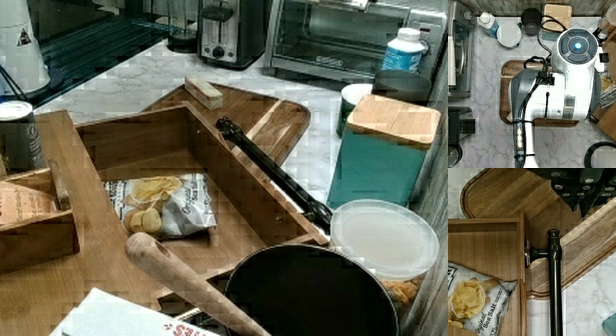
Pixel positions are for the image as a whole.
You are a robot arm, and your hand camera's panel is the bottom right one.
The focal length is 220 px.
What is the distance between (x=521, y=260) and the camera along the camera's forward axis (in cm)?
36.1

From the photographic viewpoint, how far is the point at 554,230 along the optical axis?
38.3 cm

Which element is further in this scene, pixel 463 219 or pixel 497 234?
pixel 497 234

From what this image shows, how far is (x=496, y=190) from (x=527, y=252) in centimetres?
18.2

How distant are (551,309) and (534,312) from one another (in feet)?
0.27

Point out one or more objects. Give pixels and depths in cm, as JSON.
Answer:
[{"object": "chip bag", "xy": [461, 295], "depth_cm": 40.8}, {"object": "rounded tray", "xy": [596, 227], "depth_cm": 44.7}, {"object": "black bar handle", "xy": [554, 283], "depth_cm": 38.7}]

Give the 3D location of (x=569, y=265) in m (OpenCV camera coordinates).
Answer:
(0.079, 0.029, 0.451)

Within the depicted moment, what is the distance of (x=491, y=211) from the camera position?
0.47 m

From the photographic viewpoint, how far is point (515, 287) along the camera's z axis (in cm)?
42.0

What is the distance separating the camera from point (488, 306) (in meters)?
0.40

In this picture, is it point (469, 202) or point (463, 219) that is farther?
point (469, 202)

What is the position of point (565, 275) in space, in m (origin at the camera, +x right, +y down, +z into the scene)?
(0.071, 0.049, 0.451)

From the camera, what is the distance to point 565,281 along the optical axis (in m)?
0.45

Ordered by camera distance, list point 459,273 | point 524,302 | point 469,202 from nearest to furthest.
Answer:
point 524,302 → point 459,273 → point 469,202

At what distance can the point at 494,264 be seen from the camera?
17.49 inches

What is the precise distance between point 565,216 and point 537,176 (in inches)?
4.15

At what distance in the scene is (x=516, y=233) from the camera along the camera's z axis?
44.6 centimetres

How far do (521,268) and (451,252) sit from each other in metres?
0.18
